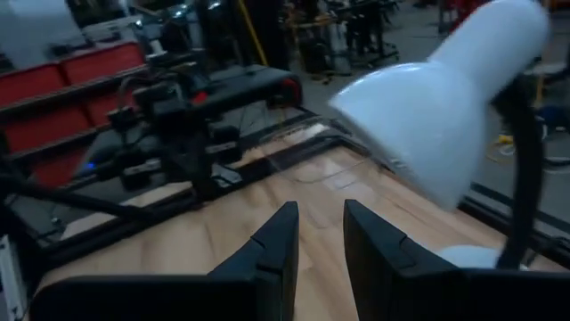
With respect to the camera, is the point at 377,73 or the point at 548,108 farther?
the point at 548,108

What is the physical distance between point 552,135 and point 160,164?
7.823 feet

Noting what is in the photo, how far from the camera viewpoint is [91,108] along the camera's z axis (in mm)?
2114

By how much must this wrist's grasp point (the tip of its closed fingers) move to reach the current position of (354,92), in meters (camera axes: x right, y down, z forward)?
(0.040, -0.070, 0.106)

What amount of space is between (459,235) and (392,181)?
0.569 ft

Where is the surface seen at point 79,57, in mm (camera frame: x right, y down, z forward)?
(-1475, -743, 2043)

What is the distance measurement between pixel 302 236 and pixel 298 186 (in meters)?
0.158

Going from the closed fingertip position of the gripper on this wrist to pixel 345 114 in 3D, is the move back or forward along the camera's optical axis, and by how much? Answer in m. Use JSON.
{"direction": "forward", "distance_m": 0.094}

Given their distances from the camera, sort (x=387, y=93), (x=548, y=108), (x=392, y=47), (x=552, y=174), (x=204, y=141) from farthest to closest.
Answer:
1. (x=392, y=47)
2. (x=548, y=108)
3. (x=552, y=174)
4. (x=204, y=141)
5. (x=387, y=93)

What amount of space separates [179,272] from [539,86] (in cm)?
308.9

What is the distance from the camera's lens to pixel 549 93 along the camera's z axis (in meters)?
2.261

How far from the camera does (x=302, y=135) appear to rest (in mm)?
836

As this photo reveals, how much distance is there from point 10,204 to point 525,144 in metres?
0.783

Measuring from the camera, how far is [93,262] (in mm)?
576

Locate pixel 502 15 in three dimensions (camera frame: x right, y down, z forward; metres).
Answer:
(0.153, -0.104, 0.205)

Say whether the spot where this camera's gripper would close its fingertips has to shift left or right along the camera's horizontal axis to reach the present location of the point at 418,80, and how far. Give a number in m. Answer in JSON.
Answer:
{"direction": "right", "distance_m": 0.085}

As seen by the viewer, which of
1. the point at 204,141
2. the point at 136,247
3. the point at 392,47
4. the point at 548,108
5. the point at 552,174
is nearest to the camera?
the point at 204,141

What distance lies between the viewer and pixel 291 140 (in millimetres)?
823

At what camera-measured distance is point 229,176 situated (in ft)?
2.287

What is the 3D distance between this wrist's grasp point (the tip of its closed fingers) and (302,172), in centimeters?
57.9

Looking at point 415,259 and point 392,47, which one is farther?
point 392,47

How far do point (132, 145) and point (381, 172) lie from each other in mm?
468

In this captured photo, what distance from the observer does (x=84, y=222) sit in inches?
27.96

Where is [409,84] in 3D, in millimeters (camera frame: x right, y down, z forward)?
(88, -56, 208)

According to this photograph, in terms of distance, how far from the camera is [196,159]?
1.449ft

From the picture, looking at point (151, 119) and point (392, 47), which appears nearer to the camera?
point (151, 119)

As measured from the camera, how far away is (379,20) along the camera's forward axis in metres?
4.171
